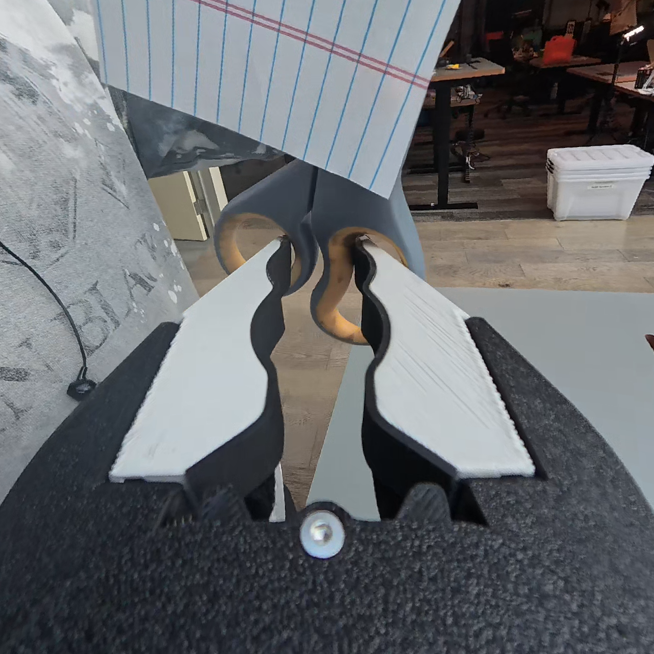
Of point [480, 187] and point [380, 390], the camera is closer to point [380, 390].
For point [311, 166] versus point [463, 103], the deeper object is point [463, 103].
Straight-line distance, point [622, 147] to point [480, 187]: 1105 millimeters.
The image puts point [275, 282] at a depth of 112 millimeters.
Of point [622, 147] and point [177, 300], the lower depth value goes to point [177, 300].
